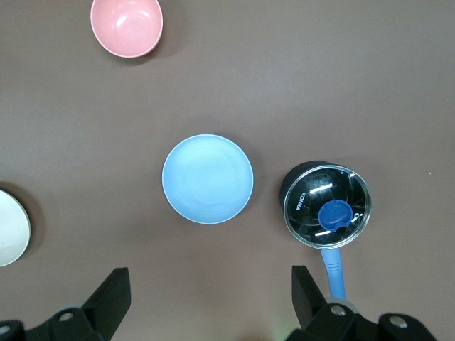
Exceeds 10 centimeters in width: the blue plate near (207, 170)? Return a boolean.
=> True
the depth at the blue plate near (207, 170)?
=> Approximately 61.6 centimeters.
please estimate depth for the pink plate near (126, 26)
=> Looks like 55.8 centimeters.
